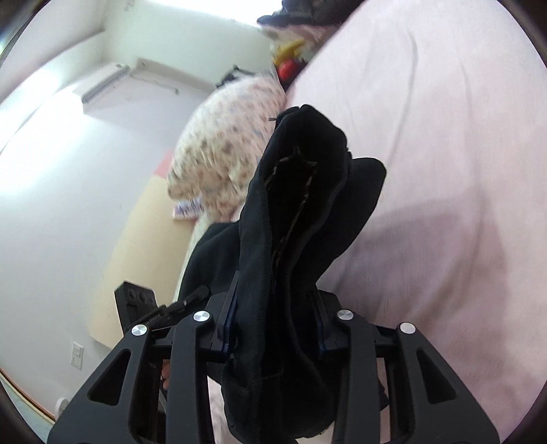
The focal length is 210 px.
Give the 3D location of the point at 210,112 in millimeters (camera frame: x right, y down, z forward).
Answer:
(-250, -436, 732)

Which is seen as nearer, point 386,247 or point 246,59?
point 386,247

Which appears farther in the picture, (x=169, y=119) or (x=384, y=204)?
(x=169, y=119)

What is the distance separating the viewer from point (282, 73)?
1279 mm

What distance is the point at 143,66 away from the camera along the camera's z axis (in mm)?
1723

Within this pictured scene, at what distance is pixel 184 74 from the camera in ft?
6.261

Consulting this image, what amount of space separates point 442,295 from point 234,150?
2.126 feet

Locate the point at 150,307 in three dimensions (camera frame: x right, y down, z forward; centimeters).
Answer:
(-21.9, 15.2, 30.6)

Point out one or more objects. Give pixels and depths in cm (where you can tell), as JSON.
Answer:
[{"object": "bed", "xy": [444, 137], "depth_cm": 14.7}, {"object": "wall air conditioner", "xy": [109, 82]}, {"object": "pants", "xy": [294, 212]}]

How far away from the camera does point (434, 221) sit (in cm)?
14.4

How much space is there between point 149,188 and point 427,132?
154.0cm

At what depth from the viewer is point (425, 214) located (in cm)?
15.5

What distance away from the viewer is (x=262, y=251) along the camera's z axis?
0.291ft

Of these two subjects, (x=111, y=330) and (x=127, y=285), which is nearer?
(x=127, y=285)

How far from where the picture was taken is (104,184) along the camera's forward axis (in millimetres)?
1192

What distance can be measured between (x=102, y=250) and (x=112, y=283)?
0.260 metres

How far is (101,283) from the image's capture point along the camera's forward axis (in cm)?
95.0

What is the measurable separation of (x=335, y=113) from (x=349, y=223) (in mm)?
375
